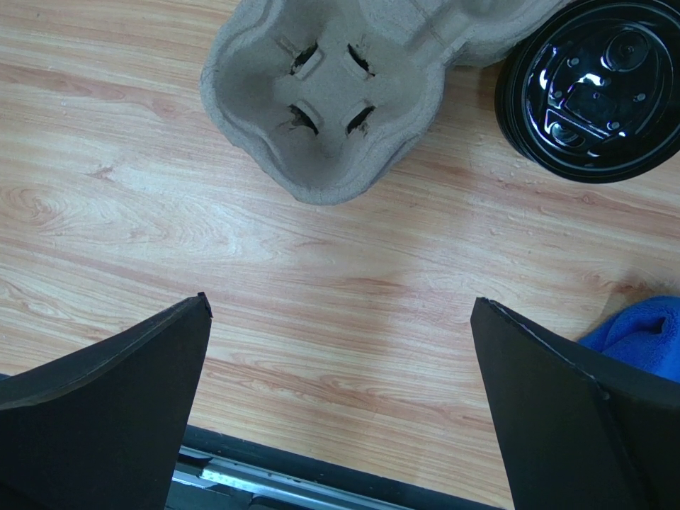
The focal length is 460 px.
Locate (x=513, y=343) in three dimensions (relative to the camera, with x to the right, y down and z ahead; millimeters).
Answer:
(43, 22, 113)

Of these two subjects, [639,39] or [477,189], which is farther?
[477,189]

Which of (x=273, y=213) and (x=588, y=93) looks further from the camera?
(x=273, y=213)

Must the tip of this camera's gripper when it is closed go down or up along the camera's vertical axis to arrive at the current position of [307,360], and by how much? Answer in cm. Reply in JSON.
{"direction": "down", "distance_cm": 6.9}

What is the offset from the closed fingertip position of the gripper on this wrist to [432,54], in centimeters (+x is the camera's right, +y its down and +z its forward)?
(4.3, -11.1, 6.3)

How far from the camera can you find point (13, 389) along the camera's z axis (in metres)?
0.075

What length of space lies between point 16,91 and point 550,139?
39.0 centimetres

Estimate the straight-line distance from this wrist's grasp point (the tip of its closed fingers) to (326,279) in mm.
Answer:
203

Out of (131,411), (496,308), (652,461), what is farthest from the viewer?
(496,308)

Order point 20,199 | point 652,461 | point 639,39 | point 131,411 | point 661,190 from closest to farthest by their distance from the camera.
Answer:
point 652,461, point 131,411, point 639,39, point 661,190, point 20,199

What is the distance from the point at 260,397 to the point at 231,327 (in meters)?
0.065

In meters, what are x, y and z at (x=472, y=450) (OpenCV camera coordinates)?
(0.106, 0.157, 0.366)

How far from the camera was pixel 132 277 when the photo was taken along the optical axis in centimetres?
37.7

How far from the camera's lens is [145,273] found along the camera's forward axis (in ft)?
1.229

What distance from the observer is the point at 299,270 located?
354 mm

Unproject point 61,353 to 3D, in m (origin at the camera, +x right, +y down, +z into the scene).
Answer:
(-0.247, 0.087, 0.404)

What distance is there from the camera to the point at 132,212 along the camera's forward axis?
1.196 ft

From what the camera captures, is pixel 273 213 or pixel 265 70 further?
pixel 273 213

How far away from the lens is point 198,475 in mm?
409

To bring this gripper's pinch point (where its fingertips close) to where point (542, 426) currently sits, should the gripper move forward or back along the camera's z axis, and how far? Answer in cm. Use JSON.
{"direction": "back", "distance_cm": 5.3}

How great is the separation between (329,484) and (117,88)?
14.52 inches

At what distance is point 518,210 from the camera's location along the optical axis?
0.321 meters

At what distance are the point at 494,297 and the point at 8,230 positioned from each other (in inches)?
15.83

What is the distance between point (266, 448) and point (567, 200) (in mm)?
317

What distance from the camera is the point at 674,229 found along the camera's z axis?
0.308 meters

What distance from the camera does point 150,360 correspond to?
106mm

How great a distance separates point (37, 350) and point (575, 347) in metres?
0.452
